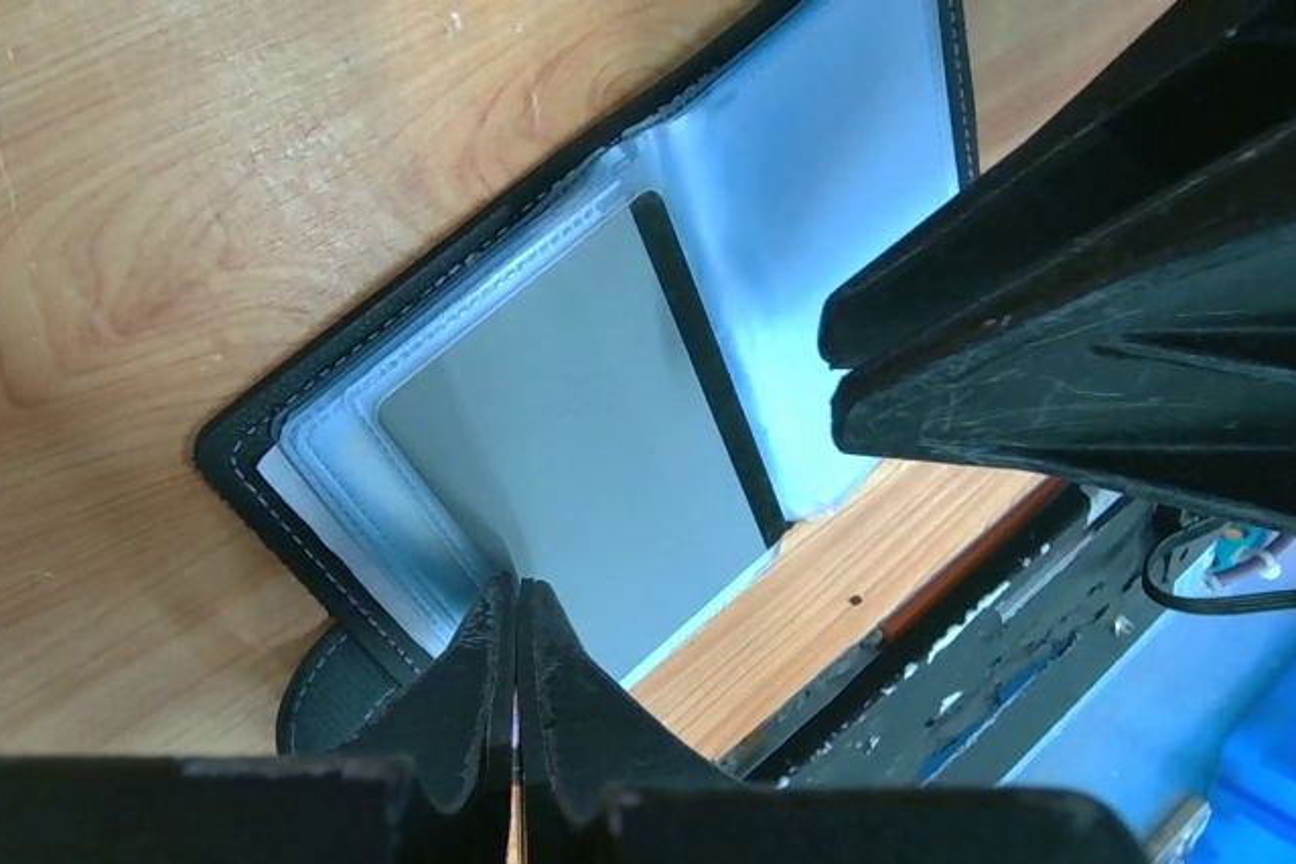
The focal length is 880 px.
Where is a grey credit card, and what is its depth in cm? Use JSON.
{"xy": [564, 426], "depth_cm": 14.5}
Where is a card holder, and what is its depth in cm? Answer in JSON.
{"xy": [785, 153], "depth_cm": 14.8}
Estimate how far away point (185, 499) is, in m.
0.12
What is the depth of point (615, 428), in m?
0.15
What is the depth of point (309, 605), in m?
0.14
